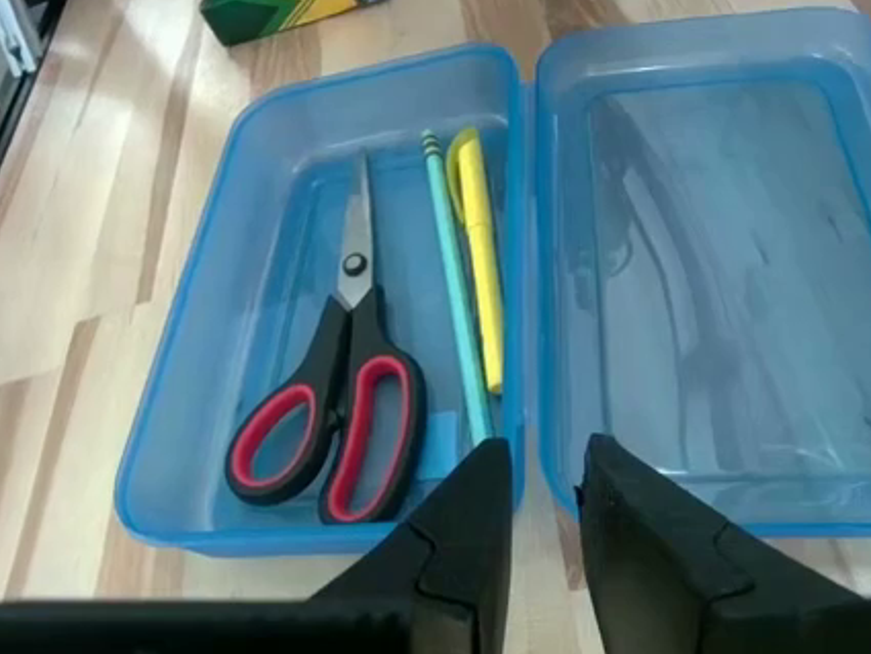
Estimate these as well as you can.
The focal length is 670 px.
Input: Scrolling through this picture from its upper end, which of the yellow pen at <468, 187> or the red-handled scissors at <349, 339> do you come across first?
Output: the yellow pen
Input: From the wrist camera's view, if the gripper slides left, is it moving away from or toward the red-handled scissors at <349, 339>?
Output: toward
